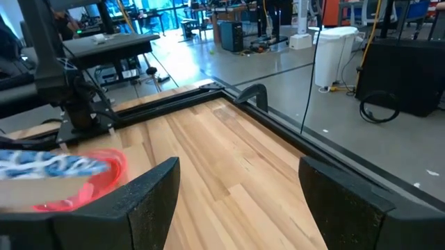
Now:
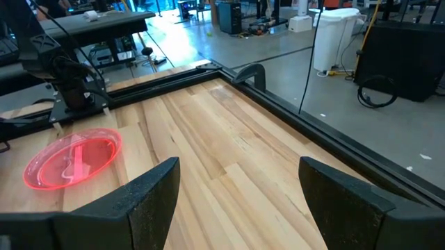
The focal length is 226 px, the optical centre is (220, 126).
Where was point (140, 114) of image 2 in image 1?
[145, 134]
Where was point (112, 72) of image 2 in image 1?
[117, 90]
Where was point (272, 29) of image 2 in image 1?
[272, 47]
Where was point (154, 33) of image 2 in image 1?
[158, 52]
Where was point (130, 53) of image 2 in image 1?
[134, 71]
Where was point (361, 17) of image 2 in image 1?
[360, 34]
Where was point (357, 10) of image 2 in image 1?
[355, 29]
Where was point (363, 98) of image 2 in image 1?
[366, 113]
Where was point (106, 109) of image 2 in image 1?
[111, 129]
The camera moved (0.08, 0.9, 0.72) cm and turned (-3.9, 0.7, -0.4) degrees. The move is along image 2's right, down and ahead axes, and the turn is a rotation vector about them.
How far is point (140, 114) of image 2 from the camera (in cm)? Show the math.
In image 1: (145, 134)
Lens distortion: small
Corrected for the turn = (145, 134) rotated by (3.9, -0.7, 0.4) degrees = (142, 118)
Disparity in y = 118 - 114 = 4 px, too small to triangulate
Depth ~ 52.0 cm
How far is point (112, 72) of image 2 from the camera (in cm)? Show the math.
In image 1: (117, 90)
Lens distortion: small
Corrected for the turn = (117, 90) rotated by (3.9, -0.7, 0.4) degrees = (113, 73)
Disparity in x = 113 - 112 = 1 px, too small to triangulate
Depth ~ 308.5 cm
